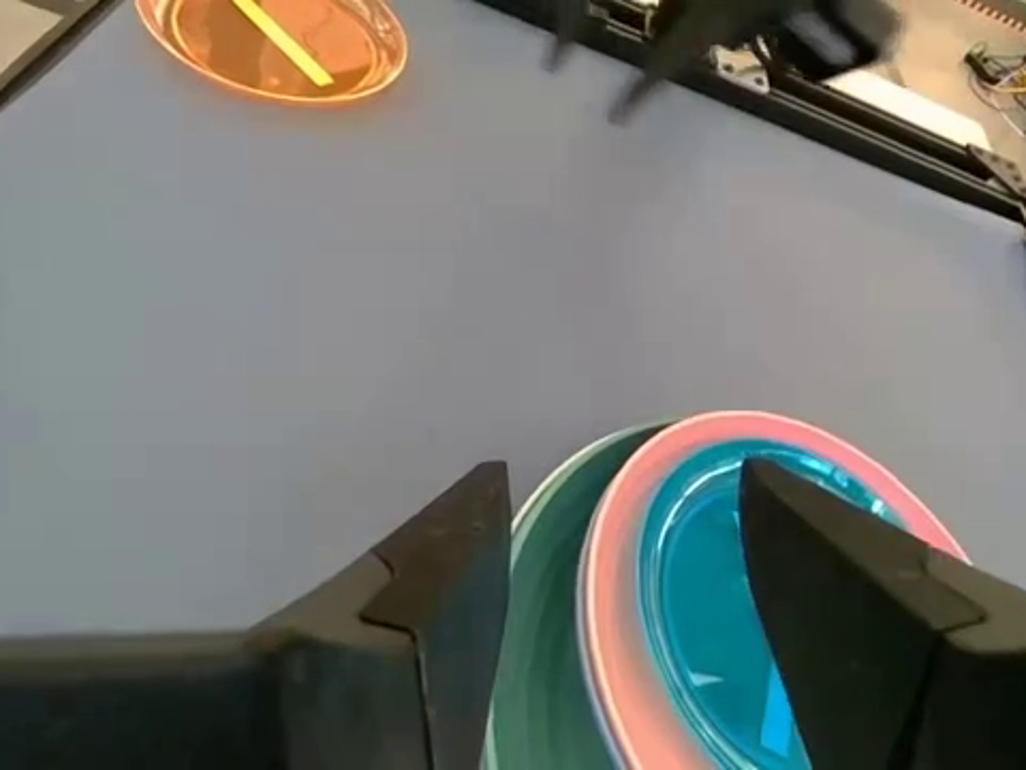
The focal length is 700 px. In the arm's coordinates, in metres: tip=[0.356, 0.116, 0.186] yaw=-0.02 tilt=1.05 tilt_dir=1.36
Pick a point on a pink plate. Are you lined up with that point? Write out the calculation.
Pink plate: at (625, 514)
Where the gripper would land if lowered straight down: (422, 739)
Error right in the picture ≈ 0.058 m
Error up in the picture ≈ 0.070 m
Picture right, in the arm's axes = (cos(yaw), sin(yaw)) = (cos(-0.02), sin(-0.02)) = (1.000, -0.020)
Picture up, in the arm's axes = (-sin(yaw), cos(yaw)) = (0.020, 1.000)
Move = error right * picture right + error up * picture up = 0.058 * (1.000, -0.020) + 0.070 * (0.020, 1.000) = (0.059, 0.069) m
Target = tip + move = (0.356, 0.116) + (0.059, 0.069) = (0.415, 0.185) m
Distance to move = sqrt(0.059^2 + 0.069^2) = 0.091 m
Lined up (within 0.02 m)? 0.091 >= 0.02, so no
